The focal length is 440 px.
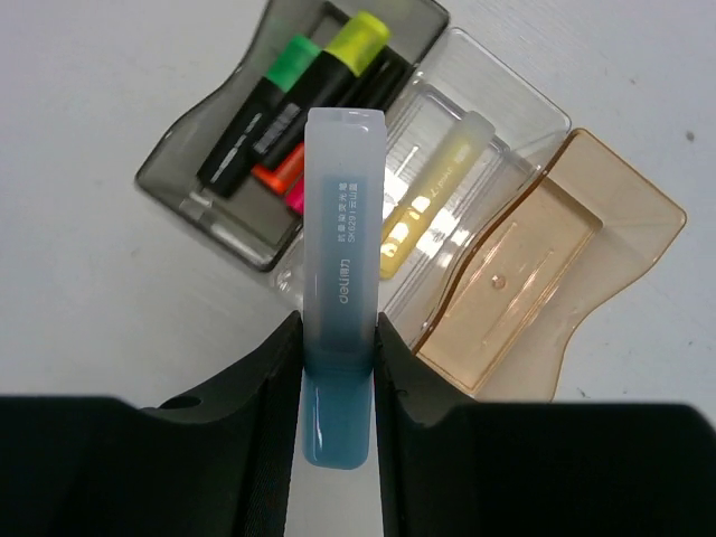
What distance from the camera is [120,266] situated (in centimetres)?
27.6

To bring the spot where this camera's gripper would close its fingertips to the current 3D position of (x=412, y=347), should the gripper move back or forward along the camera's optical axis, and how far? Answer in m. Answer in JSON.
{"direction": "forward", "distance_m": 0.138}

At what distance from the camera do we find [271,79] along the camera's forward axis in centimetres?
25.6

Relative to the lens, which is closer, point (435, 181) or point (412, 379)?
point (412, 379)

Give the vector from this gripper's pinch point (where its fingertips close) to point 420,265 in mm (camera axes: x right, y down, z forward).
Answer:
(47, -23, 140)

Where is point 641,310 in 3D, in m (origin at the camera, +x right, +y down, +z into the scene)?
(0.197, 0.024, 0.302)

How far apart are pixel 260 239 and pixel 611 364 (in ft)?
0.837

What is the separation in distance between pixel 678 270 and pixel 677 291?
0.015 meters

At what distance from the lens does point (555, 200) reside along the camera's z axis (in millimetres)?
292

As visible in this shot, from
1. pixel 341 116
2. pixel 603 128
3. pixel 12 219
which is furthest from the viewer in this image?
pixel 603 128

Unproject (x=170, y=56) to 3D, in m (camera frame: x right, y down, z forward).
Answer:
(-0.116, -0.136, 0.269)

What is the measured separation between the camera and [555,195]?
29.1 centimetres

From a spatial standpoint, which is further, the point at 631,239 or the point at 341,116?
the point at 631,239

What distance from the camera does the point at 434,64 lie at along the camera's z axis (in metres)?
0.280

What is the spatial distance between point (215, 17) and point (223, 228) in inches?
5.16

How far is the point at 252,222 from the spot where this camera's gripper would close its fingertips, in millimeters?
152

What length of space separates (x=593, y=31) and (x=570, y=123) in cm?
6.1

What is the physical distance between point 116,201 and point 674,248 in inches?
14.67

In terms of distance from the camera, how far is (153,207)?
0.275 metres

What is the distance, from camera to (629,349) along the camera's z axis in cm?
30.3

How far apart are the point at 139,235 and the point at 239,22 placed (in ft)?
0.483

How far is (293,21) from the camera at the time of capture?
0.269 m

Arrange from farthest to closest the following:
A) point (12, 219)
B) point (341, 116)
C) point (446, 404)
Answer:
point (12, 219)
point (341, 116)
point (446, 404)

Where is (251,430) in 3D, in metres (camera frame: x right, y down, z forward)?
(-0.017, 0.025, 0.071)

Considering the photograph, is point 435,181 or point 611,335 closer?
point 435,181

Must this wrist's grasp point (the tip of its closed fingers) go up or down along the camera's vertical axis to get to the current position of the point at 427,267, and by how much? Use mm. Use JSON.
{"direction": "up", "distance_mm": 21}

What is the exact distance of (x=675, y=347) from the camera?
30.6cm
